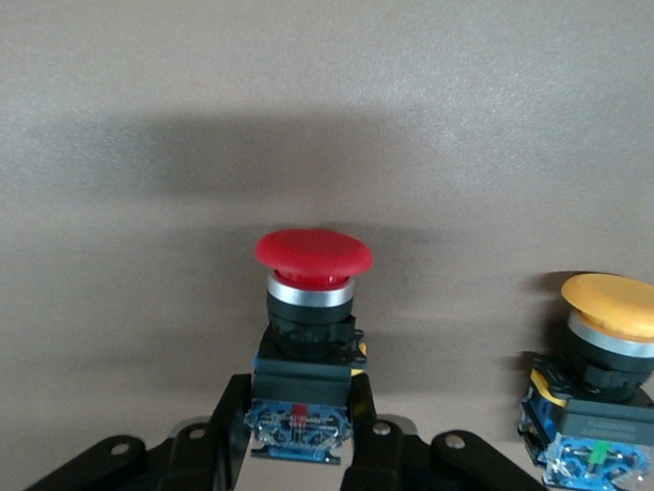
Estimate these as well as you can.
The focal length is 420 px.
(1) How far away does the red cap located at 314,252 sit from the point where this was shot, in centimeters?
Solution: Approx. 13.8 centimeters.
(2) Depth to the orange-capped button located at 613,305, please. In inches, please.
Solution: Approx. 5.4 inches.
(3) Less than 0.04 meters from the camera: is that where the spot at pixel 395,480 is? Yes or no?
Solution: No.
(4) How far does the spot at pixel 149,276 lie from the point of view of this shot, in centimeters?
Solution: Approx. 17.2 centimeters.
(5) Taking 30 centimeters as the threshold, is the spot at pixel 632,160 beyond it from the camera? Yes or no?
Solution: No.
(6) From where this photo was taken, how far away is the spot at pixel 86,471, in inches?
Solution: Approx. 3.9 inches.
